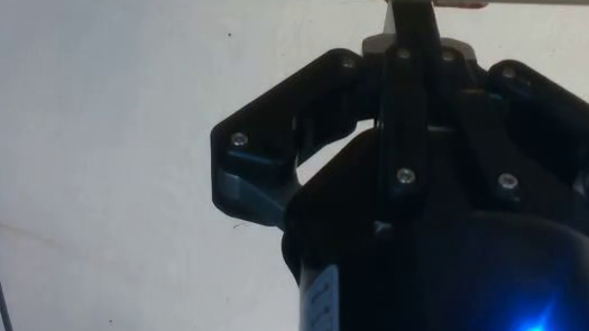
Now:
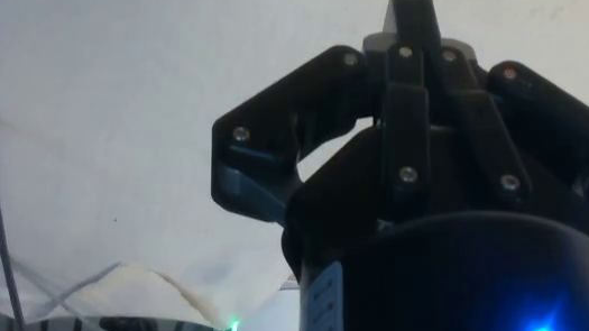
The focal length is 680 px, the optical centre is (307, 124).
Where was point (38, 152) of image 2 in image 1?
[38, 265]
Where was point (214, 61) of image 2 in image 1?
[191, 181]
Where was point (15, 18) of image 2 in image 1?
[14, 157]
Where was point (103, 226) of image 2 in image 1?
[101, 326]
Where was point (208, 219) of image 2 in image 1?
[197, 315]
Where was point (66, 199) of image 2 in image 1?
[66, 304]
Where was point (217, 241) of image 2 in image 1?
out of view
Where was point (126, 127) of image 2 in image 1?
[116, 240]
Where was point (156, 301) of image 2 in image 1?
out of view
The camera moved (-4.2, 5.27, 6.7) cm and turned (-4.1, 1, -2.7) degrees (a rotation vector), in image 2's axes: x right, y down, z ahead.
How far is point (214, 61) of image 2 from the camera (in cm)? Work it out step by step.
Match in image 1: (191, 181)
Lens distortion: small
Without the rotation = (191, 181) rotated by (4.1, -1, 2.7) degrees = (178, 127)
Parallax in y = 127 - 61 = 66 px
Pixels from centre = 127 - 124 = 3 px
Depth = (focal length · move down - pixels from centre · move ahead) / parallax = (680 · 5.27 - 3 · 6.7) / 66 = (3583.6 - 20.1) / 66 = 3563.5 / 66 = 54.0 cm
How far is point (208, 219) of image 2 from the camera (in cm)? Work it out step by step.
Match in image 1: (197, 315)
Lens distortion: small
Without the rotation = (197, 315) rotated by (4.1, -1, 2.7) degrees = (179, 258)
Parallax in y = 258 - 219 = 39 px
Pixels from centre = 258 - 124 = 134 px
Depth = (focal length · move down - pixels from centre · move ahead) / parallax = (680 · 5.27 - 134 · 6.7) / 39 = (3583.6 - 897.8) / 39 = 2685.8 / 39 = 68.9 cm
